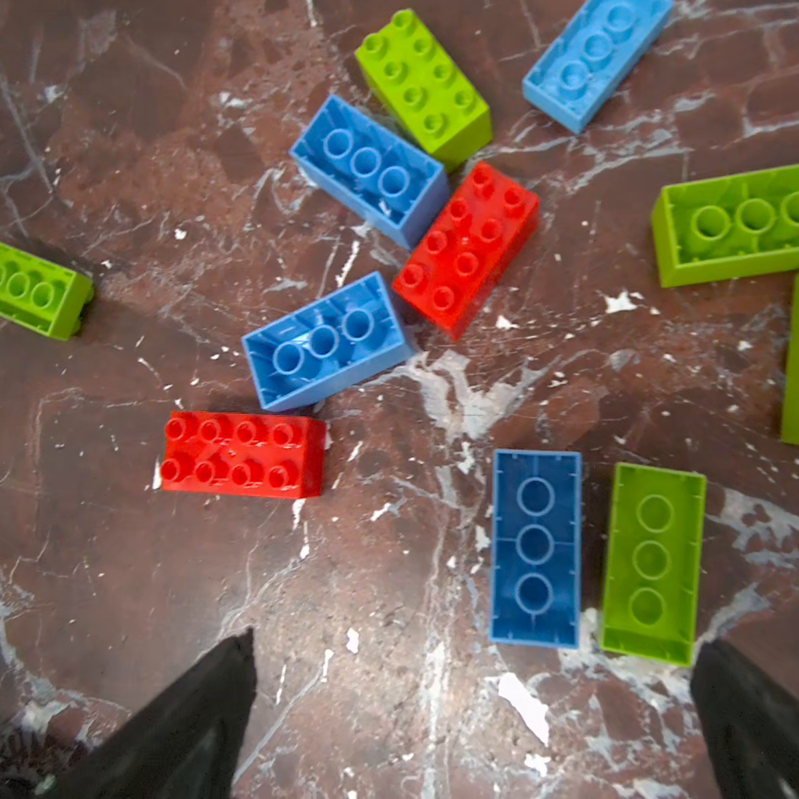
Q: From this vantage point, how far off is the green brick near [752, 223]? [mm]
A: 177 millimetres
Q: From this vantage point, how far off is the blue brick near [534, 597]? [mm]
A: 165 millimetres
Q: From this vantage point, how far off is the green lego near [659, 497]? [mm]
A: 170 millimetres
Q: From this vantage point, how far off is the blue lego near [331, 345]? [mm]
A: 196 millimetres
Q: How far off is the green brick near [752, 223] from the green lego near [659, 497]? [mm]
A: 108 millimetres
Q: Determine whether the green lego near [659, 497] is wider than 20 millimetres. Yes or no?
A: Yes
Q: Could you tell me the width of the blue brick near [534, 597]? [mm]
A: 32 millimetres
